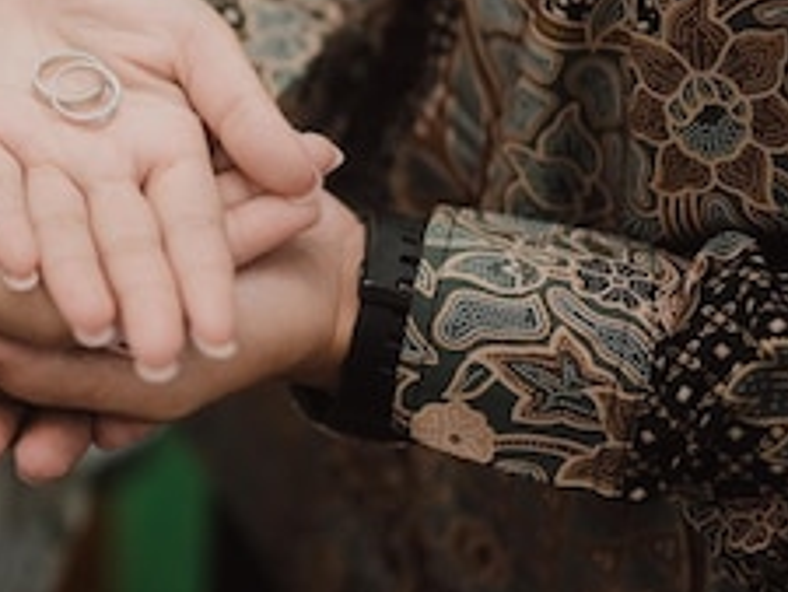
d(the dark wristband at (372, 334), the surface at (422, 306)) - 0.7 inches
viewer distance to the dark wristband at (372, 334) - 29.2 inches
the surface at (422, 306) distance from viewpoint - 29.1 inches
